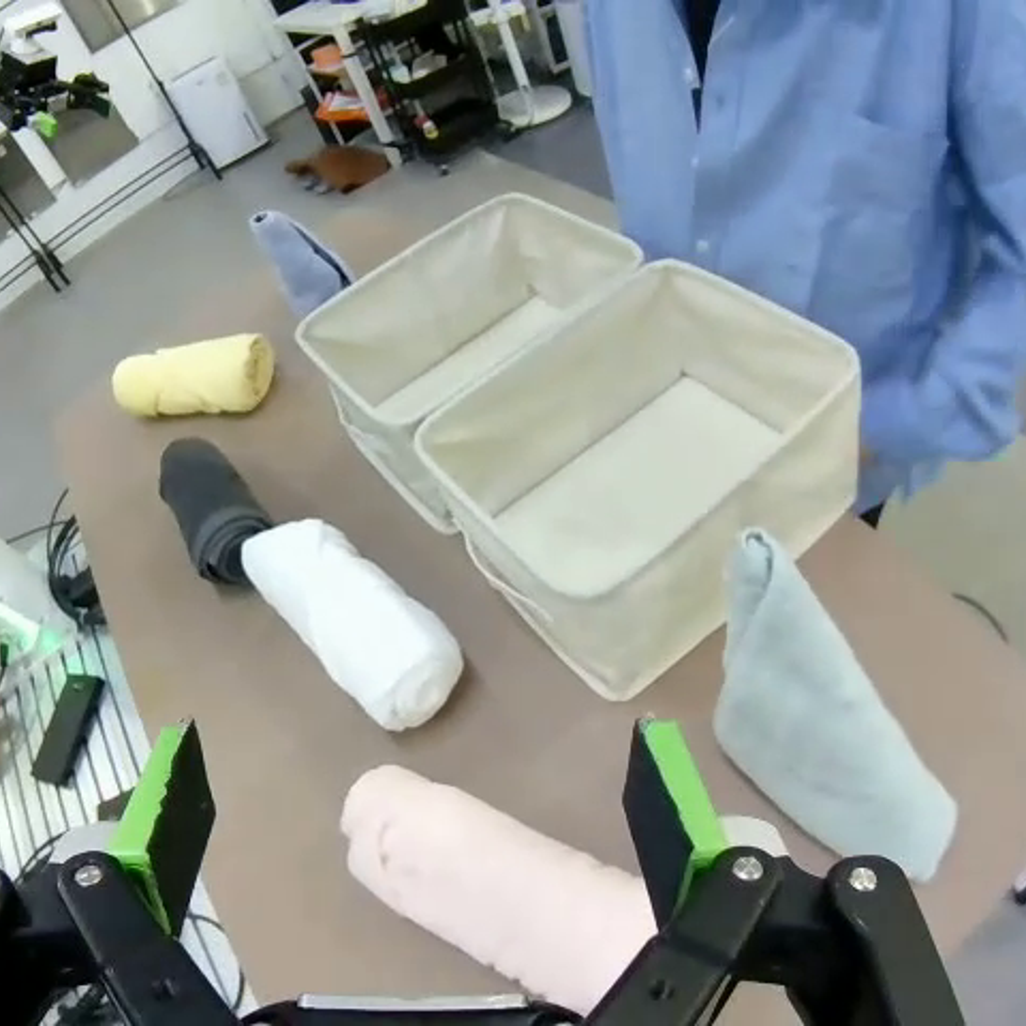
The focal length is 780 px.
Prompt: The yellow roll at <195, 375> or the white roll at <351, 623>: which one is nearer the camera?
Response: Comparing how far the yellow roll at <195, 375> and the white roll at <351, 623> are from the camera, the nearer is the white roll.

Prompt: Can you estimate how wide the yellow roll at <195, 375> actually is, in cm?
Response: The yellow roll at <195, 375> has a width of 8.7 centimeters.

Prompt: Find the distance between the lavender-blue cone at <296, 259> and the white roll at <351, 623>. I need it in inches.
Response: The distance of the lavender-blue cone at <296, 259> from the white roll at <351, 623> is about 19.3 inches.

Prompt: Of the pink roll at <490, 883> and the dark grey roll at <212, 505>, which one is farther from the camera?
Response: Depth comparison of the dark grey roll at <212, 505> and the pink roll at <490, 883>: the farther is the dark grey roll.

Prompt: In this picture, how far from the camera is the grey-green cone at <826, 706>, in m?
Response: From where the picture was taken, the grey-green cone at <826, 706> is about 0.370 meters away.

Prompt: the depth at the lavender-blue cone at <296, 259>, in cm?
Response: The lavender-blue cone at <296, 259> appears at a camera distance of 86.8 centimeters.

